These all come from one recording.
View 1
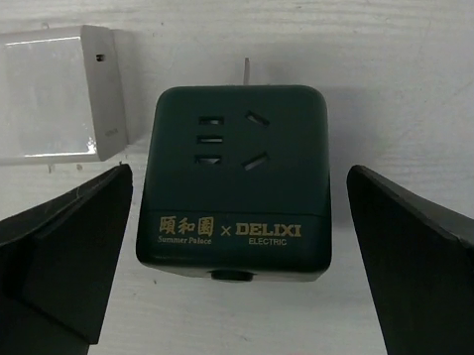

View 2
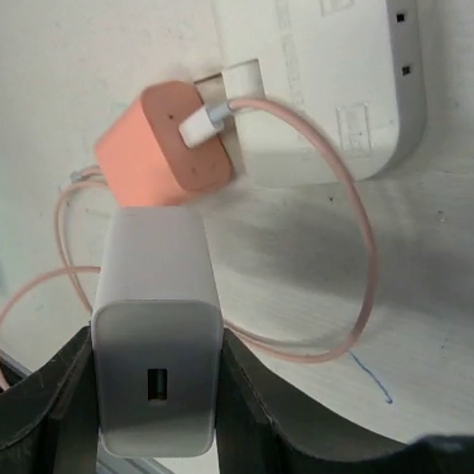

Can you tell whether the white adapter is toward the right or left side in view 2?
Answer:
Left
